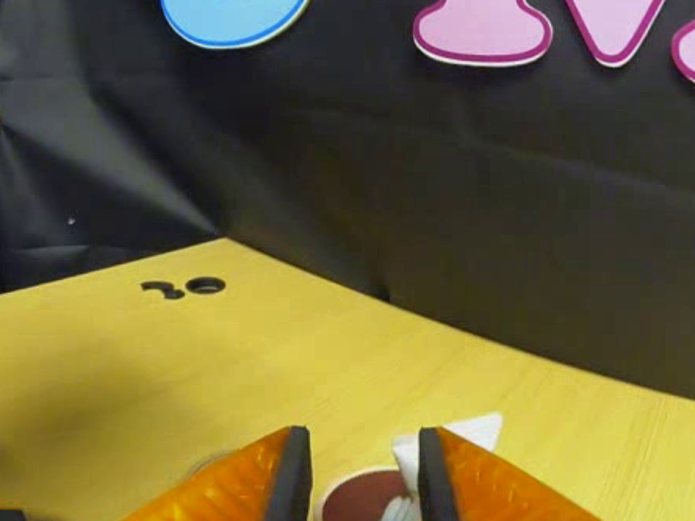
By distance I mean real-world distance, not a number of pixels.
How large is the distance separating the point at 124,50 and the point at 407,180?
542 mm

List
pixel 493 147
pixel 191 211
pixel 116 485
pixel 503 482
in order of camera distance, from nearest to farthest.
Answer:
pixel 503 482 → pixel 116 485 → pixel 493 147 → pixel 191 211

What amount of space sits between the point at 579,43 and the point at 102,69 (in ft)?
2.508

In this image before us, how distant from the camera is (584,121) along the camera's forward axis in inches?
13.13

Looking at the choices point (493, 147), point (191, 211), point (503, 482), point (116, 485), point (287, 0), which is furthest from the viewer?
point (191, 211)

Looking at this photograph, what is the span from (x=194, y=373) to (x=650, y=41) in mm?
497

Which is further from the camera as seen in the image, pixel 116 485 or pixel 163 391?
pixel 163 391

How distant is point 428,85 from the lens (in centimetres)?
40.4

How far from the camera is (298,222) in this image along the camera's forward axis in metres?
0.624

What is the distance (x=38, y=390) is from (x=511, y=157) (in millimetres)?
489

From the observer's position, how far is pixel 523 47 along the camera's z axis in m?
0.334

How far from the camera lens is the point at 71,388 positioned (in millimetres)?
413

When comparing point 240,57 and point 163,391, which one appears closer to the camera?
point 163,391

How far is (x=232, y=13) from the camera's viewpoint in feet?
1.630

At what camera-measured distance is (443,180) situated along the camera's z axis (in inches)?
17.44

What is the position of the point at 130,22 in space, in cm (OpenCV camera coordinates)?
(-33.5, -39.8, 63.7)

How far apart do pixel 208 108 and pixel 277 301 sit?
0.964 ft

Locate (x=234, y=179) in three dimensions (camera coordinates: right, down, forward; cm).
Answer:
(-15.2, -12.1, 65.7)

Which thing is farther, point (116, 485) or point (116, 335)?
point (116, 335)

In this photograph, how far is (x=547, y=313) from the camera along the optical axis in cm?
44.4

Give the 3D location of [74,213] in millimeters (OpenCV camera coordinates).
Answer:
(-536, -92, 888)

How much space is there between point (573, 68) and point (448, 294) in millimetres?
287

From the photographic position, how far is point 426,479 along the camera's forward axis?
120mm
